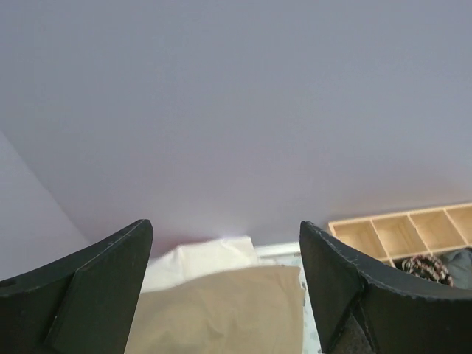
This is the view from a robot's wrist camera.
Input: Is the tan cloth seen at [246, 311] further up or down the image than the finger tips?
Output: down
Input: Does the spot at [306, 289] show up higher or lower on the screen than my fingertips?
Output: lower
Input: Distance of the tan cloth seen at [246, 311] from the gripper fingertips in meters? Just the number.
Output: 0.322
